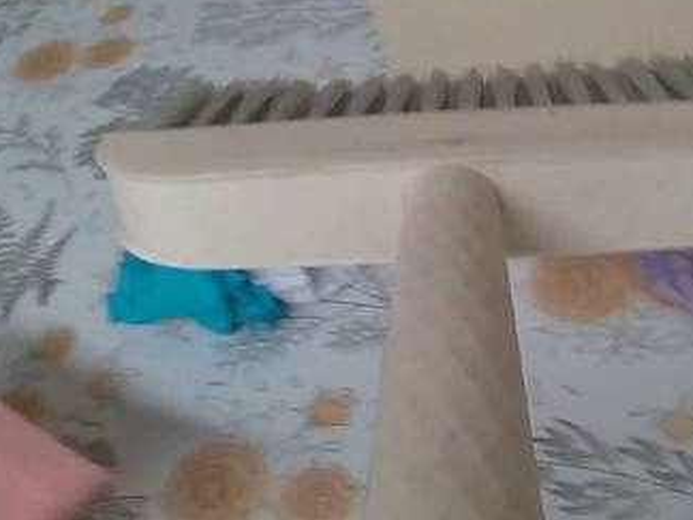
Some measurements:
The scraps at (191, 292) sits 0.356 m from the camera.
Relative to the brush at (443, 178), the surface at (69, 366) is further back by 0.222 m.
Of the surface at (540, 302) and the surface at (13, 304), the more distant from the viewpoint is the surface at (13, 304).
